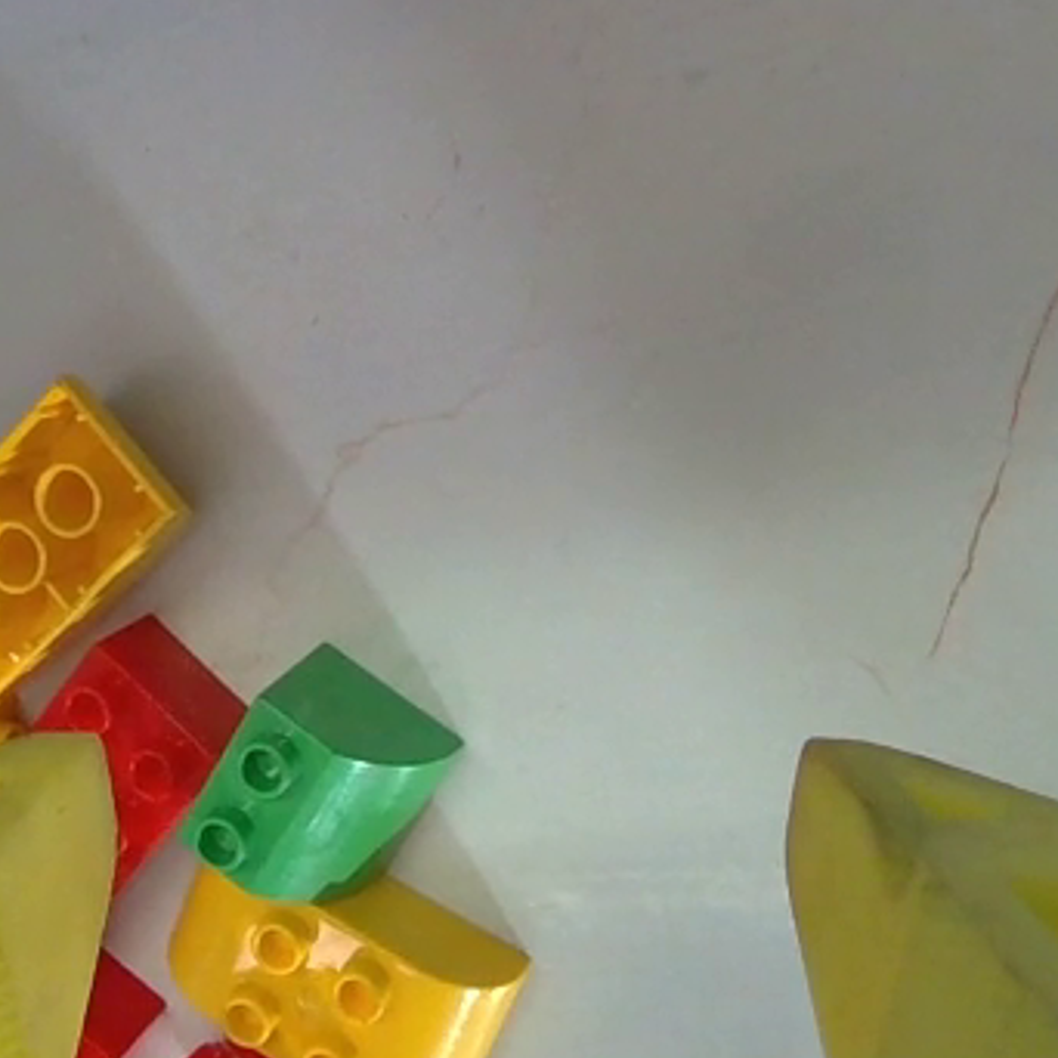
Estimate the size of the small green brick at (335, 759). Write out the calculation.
True span ≈ 4.0 cm
Opposite edges: (244, 886), (387, 687)
Span in pixels = √((387 − 244)² + (886 − 687)²) = 245 px
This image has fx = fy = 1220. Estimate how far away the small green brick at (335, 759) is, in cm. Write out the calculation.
Depth = focal length × true span ÷ span in pixels = 1220 × 4.0 ÷ 245 = 19.9 cm
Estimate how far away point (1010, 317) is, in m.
0.183
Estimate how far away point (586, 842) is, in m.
0.211
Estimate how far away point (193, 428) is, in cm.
22.6
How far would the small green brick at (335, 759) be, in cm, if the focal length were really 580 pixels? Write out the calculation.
Depth = focal length × true span ÷ span in pixels = 580 × 4.0 ÷ 245 = 9.5 cm
